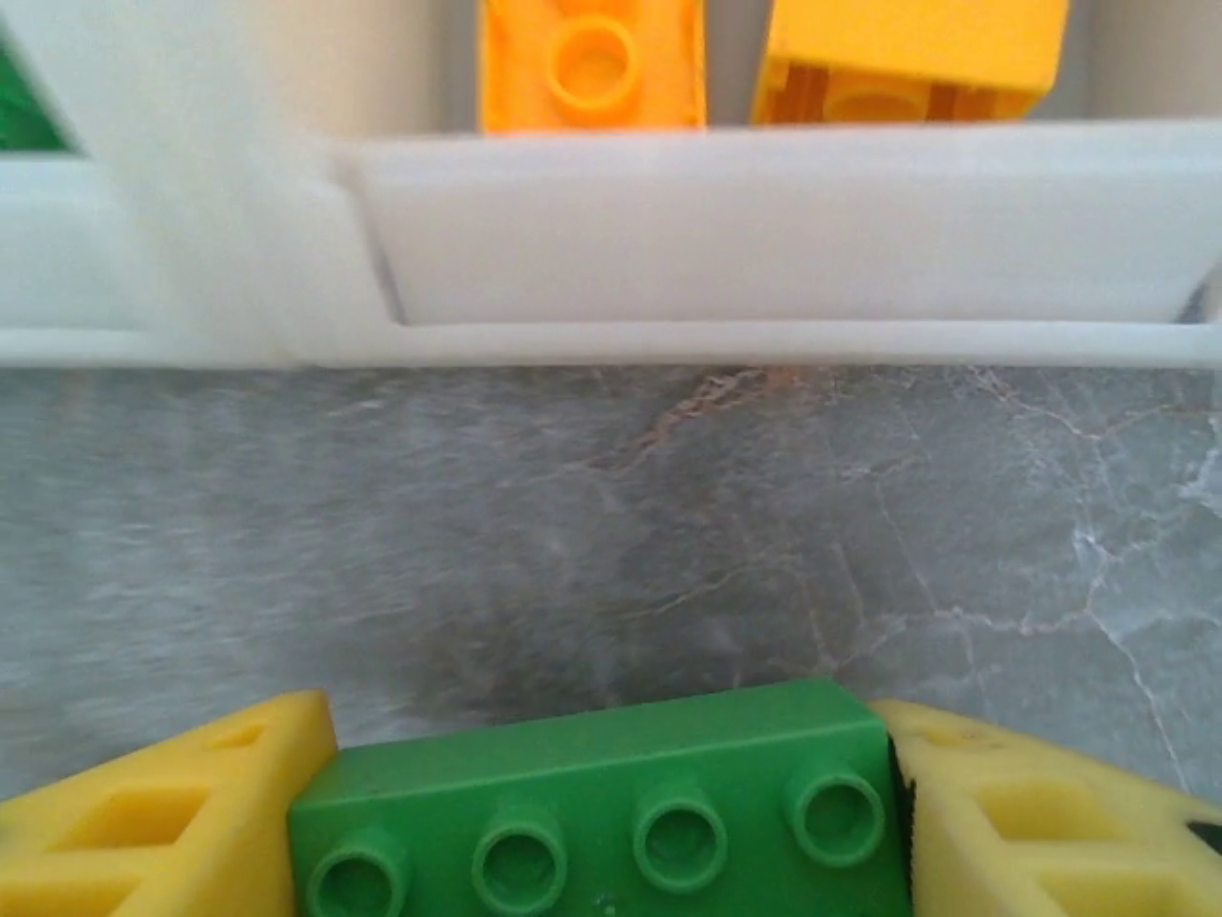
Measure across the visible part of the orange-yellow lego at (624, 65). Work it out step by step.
Actual span ≈ 3.1 cm
Opposite edges: (482, 65), (703, 65)
Span in pixels = 703 - 482 = 221 px
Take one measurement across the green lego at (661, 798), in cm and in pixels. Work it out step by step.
Actual span ≈ 5.9 cm
Opposite edges: (296, 798), (894, 798)
Span in pixels = 894 - 296 = 598 px
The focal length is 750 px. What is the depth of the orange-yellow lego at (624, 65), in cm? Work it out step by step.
Distance = focal length * actual span / span in pixels = 750 * 3.1 / 221 = 10.5 cm
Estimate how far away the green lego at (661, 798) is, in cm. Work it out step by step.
Distance = focal length * actual span / span in pixels = 750 * 5.9 / 598 = 7.4 cm
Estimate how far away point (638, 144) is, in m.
0.075
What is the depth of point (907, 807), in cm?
7.2
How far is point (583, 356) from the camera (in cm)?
9.3
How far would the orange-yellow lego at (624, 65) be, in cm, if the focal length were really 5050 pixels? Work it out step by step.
Distance = focal length * actual span / span in pixels = 5050 * 3.1 / 221 = 70.8 cm
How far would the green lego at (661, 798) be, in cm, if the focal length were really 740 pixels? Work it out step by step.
Distance = focal length * actual span / span in pixels = 740 * 5.9 / 598 = 7.3 cm
